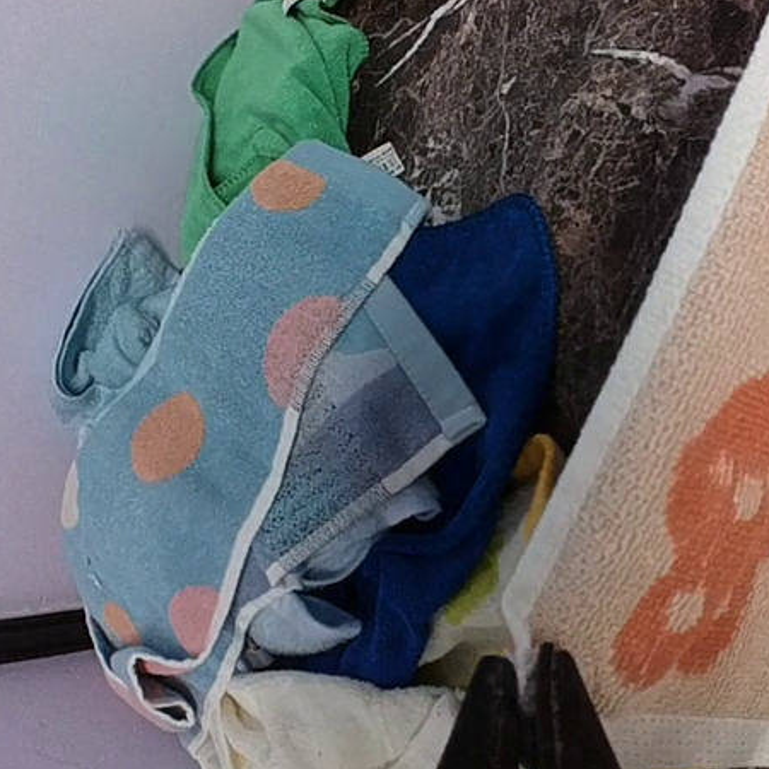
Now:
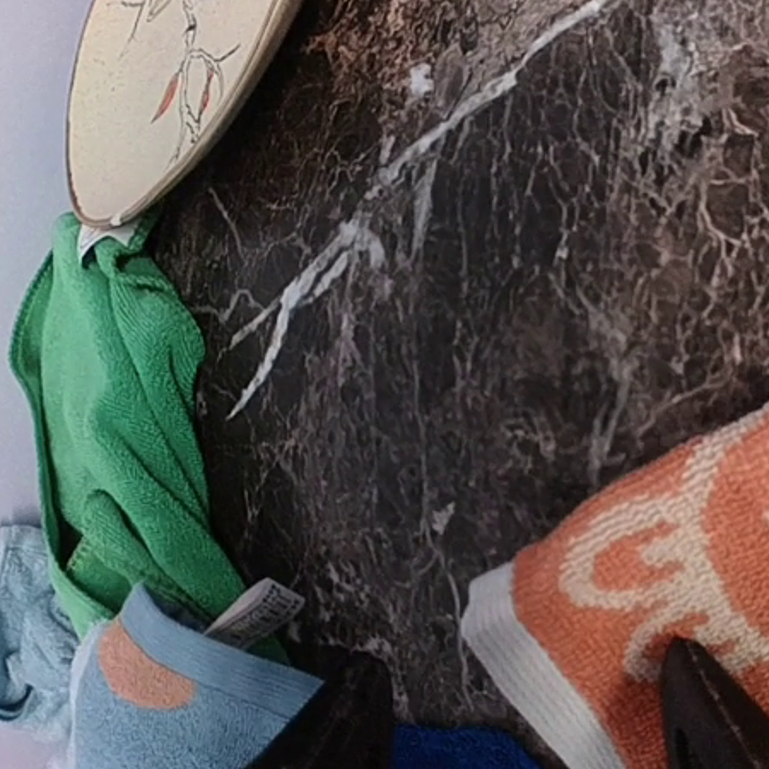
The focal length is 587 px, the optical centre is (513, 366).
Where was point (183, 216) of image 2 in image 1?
out of view
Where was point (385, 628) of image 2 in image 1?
[458, 161]
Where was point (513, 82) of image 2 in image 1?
out of view
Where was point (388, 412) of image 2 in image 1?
[487, 47]
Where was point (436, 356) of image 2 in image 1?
[518, 18]
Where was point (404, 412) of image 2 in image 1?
[496, 44]
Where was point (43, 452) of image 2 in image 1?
[209, 134]
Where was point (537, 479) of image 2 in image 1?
[560, 54]
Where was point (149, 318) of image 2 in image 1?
[336, 32]
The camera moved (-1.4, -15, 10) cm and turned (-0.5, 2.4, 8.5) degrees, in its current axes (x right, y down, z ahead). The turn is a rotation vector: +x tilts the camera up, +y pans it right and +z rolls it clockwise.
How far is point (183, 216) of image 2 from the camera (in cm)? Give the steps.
In image 1: out of view, so can't triangulate
Estimated depth ≈ 18.2 cm
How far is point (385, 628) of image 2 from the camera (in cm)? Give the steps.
In image 1: (458, 161)
Lens distortion: too large to triangulate
Estimated depth ≈ 13.6 cm
